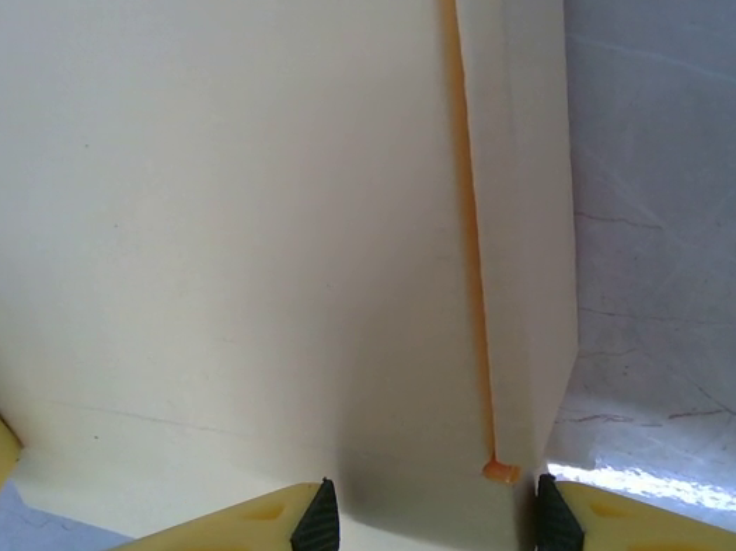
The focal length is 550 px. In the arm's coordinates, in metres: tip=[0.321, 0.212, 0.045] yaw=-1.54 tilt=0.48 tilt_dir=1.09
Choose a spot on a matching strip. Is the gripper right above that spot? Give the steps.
Matching strip: at (525, 175)
Spot straight below the gripper: (435, 511)
Error right in the image ≈ 0.015 m
Error up in the image ≈ 0.055 m
Image right, in the arm's axes = (cos(yaw), sin(yaw)) = (cos(-1.54), sin(-1.54)) = (0.031, -1.000)
Image up, in the arm's axes = (-sin(yaw), cos(yaw)) = (1.000, 0.031)
Move = error right × image right + error up × image up = 0.015 × (0.031, -1.000) + 0.055 × (1.000, 0.031) = (0.055, -0.013) m
Goal = tip + move = (0.321, 0.212) + (0.055, -0.013) = (0.376, 0.199) m
Distance to move = √(0.055² + (-0.013)²) = 0.057 m
Lined up (within 0.02 m)? 0.057 ≥ 0.02, so no
